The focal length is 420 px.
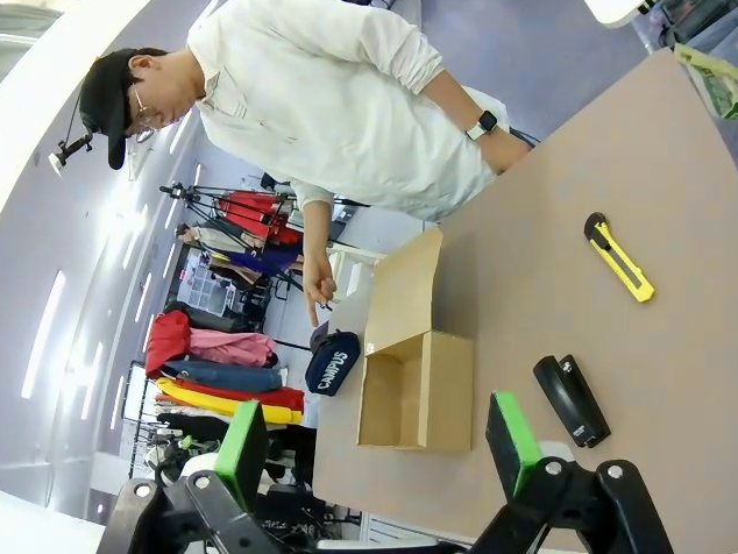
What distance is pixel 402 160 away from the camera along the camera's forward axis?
76.7 centimetres

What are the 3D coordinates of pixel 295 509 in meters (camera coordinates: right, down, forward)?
(-0.528, 1.650, 2.658)

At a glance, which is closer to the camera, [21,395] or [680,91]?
[680,91]

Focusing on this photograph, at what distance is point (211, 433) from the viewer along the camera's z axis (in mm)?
1977

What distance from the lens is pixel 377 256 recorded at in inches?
125.06

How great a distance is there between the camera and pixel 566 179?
55.6cm

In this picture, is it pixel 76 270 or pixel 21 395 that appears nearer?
pixel 21 395

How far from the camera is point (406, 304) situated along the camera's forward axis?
29.47 inches

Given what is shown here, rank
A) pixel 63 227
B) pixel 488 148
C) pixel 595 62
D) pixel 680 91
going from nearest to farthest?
pixel 680 91, pixel 488 148, pixel 595 62, pixel 63 227

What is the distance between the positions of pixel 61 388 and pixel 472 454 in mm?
4395

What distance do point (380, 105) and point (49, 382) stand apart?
4002 mm

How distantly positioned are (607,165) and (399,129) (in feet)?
1.224

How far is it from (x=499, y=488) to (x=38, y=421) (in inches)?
158.13

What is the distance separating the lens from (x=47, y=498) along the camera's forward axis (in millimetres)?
2895

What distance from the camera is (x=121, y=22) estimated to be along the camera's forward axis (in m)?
2.396

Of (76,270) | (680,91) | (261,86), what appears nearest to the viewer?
(680,91)

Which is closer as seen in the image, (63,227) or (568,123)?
(568,123)

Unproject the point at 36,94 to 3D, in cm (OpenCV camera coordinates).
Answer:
(-203.8, -113.1, 182.6)

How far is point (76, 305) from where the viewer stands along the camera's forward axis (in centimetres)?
357.5

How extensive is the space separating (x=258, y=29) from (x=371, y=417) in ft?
2.430

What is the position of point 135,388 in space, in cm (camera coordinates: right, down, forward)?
(-386.0, 182.0, 606.7)

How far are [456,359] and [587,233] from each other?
0.920 ft

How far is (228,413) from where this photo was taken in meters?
1.970
